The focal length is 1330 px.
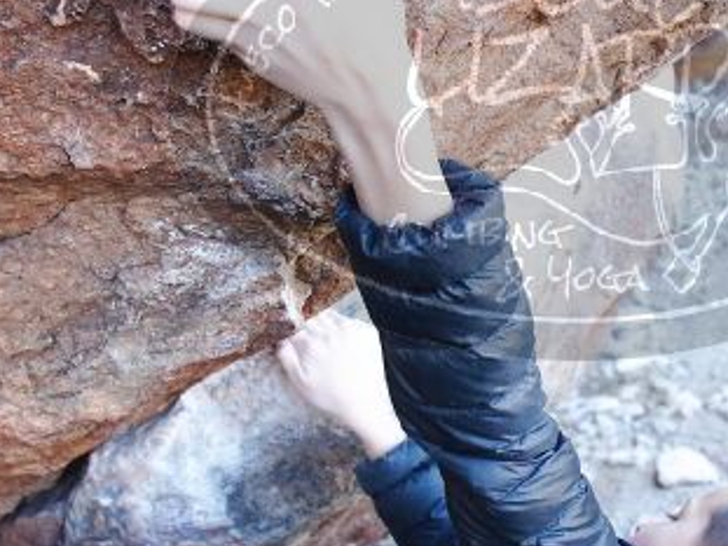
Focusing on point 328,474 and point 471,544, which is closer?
point 471,544

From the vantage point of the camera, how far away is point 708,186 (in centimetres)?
387

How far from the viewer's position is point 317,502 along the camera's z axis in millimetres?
1908

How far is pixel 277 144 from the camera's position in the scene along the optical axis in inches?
56.1

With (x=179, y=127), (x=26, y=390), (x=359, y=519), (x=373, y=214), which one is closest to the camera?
(x=373, y=214)

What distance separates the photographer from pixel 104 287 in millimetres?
1589

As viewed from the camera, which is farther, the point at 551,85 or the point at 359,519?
the point at 359,519

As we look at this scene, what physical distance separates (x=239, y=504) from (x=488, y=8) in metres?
0.79

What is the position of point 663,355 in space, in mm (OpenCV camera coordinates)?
(755, 205, 3288)

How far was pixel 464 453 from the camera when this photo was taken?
119cm

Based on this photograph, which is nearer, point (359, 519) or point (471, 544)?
point (471, 544)

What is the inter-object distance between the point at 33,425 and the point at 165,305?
0.24 m

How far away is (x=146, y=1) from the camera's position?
1250 mm

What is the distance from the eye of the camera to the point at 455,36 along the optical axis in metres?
1.44

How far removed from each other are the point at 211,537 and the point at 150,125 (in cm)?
70

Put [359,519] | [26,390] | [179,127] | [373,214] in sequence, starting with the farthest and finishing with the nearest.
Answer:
[359,519] → [26,390] → [179,127] → [373,214]

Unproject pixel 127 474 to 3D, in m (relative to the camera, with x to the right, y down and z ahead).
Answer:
(-0.31, 0.27, 1.82)

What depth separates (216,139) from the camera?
1.40 meters

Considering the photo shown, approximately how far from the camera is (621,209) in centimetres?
227

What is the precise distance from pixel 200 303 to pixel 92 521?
1.32ft

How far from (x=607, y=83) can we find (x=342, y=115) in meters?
0.63

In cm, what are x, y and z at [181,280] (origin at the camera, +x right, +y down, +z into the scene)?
(-21, 1, 159)

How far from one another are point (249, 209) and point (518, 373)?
47 cm
